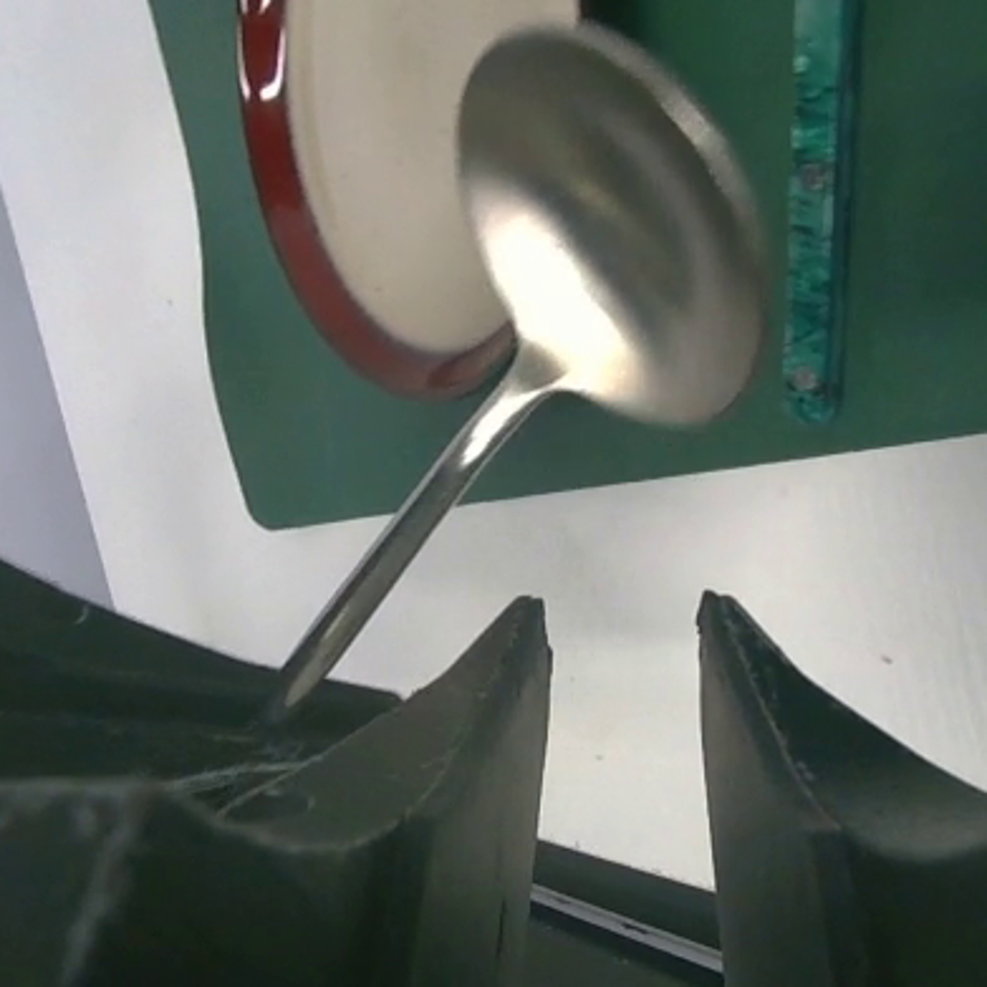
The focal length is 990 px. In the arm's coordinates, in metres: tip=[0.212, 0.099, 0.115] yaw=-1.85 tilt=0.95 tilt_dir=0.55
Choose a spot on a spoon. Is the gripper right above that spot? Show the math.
Spoon: pixel (599, 253)
Spot straight below the gripper: (970, 475)
Error right in the image ≈ -0.009 m
Error up in the image ≈ 0.052 m
Image right, in the arm's axes = (cos(yaw), sin(yaw)) = (cos(-1.85), sin(-1.85)) = (-0.276, -0.961)
Image up, in the arm's axes = (-sin(yaw), cos(yaw)) = (0.961, -0.276)
Move = error right × image right + error up × image up = -0.009 × (-0.276, -0.961) + 0.052 × (0.961, -0.276) = (0.052, -0.006) m
Goal = tip + move = (0.212, 0.099) + (0.052, -0.006) = (0.264, 0.093) m
Length of the move = √(0.052² + (-0.006)²) = 0.052 m
Lined up (within 0.02 m)? 0.052 ≥ 0.02, so no
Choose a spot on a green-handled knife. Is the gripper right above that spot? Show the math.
Green-handled knife: pixel (814, 92)
Spot straight below the gripper: (970, 475)
Error right in the image ≈ -0.041 m
Error up in the image ≈ 0.081 m
Image right, in the arm's axes = (cos(yaw), sin(yaw)) = (cos(-1.85), sin(-1.85)) = (-0.276, -0.961)
Image up, in the arm's axes = (-sin(yaw), cos(yaw)) = (0.961, -0.276)
Move = error right × image right + error up × image up = -0.041 × (-0.276, -0.961) + 0.081 × (0.961, -0.276) = (0.089, 0.017) m
Goal = tip + move = (0.212, 0.099) + (0.089, 0.017) = (0.301, 0.116) m
Length of the move = √(0.089² + 0.017²) = 0.091 m
Lined up (within 0.02 m)? 0.091 ≥ 0.02, so no
